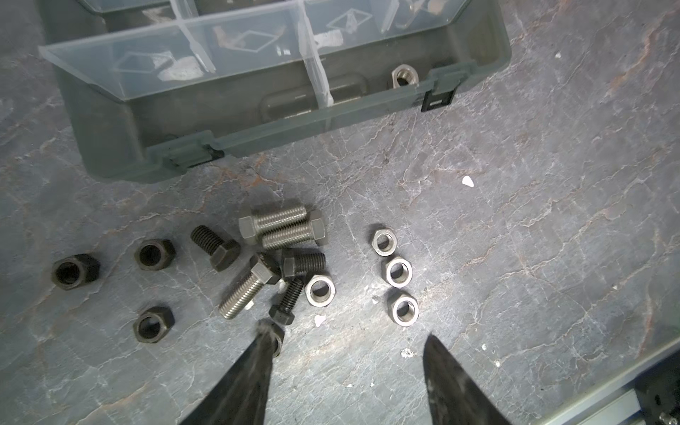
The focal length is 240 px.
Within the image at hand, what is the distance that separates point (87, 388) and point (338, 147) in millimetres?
254

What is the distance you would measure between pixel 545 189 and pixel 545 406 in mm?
200

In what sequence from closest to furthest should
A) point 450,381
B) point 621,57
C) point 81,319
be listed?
point 450,381 < point 81,319 < point 621,57

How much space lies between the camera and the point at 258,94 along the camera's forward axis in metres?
0.20

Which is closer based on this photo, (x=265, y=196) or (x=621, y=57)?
(x=265, y=196)

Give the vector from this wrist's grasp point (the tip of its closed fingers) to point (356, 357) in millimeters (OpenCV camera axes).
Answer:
(9, 68, 110)

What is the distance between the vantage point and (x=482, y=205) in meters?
0.23

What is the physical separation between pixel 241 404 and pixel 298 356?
0.456ft

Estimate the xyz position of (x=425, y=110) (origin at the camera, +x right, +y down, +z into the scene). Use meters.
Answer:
(0.066, -0.078, 0.198)

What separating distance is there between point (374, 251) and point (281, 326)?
9.7 cm

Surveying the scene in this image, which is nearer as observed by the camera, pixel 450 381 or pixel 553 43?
pixel 450 381

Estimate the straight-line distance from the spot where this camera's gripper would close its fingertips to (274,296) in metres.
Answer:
0.12

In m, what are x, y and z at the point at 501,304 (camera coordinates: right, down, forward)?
(0.149, 0.084, 0.227)

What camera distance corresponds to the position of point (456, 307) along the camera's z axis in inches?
8.67

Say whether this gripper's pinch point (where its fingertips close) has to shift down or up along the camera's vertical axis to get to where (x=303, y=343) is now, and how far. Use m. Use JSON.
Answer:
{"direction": "down", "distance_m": 0.054}

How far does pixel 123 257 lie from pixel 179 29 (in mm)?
156

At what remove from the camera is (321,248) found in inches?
7.97

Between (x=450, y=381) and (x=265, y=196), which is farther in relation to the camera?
(x=265, y=196)

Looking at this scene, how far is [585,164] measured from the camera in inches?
9.69

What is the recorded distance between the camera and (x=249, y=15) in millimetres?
144

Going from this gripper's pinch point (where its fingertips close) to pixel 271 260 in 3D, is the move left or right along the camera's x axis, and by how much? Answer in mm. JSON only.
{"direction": "left", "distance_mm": 58}

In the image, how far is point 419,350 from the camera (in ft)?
0.70

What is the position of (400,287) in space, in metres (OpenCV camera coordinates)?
(0.046, 0.061, 0.200)

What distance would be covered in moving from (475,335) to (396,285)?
97 mm

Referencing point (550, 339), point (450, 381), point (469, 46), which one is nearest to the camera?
point (450, 381)

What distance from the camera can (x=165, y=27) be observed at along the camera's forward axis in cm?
13.5

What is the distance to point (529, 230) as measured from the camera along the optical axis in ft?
0.77
